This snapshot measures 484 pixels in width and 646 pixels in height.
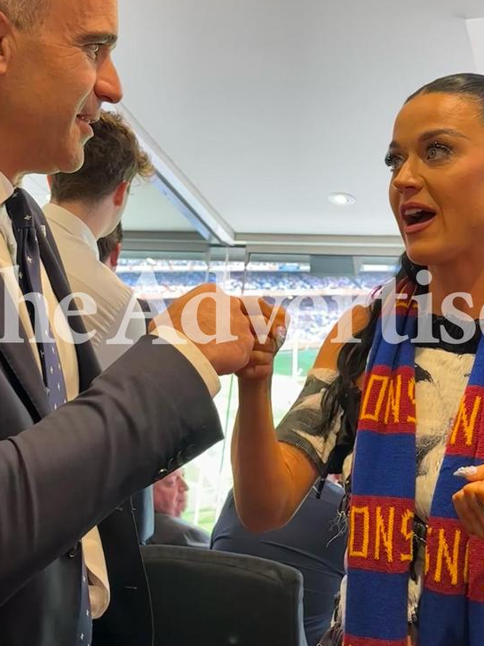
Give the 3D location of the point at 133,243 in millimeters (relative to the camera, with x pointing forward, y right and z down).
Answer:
(5236, -830, -613)

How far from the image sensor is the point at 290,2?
2.10 metres

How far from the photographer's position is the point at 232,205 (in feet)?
14.3

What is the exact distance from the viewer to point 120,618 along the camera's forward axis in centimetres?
101

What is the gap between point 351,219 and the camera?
14.7 ft

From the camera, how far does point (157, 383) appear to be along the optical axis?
663 millimetres

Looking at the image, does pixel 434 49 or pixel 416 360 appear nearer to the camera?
pixel 416 360

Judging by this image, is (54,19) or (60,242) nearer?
(54,19)

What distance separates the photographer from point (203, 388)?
0.69 m

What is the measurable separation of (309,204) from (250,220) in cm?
63

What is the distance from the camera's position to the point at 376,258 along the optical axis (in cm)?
504

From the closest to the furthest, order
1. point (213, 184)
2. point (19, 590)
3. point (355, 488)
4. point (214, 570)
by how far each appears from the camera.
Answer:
point (19, 590)
point (355, 488)
point (214, 570)
point (213, 184)

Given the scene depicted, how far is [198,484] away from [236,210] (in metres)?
2.05

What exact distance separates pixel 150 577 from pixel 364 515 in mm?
531

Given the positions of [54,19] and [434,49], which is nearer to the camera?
[54,19]

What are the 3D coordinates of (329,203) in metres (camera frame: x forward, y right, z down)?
(4.14, 0.53, -0.73)

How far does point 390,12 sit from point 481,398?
5.23 feet

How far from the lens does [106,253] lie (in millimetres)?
2191

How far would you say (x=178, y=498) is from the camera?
2690 mm

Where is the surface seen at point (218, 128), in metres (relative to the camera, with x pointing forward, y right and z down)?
(3.13, -0.11, -0.89)

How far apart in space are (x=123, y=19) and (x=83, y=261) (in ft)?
3.56

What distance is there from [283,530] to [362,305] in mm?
1032

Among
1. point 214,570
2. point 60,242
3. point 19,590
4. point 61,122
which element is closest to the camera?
point 19,590
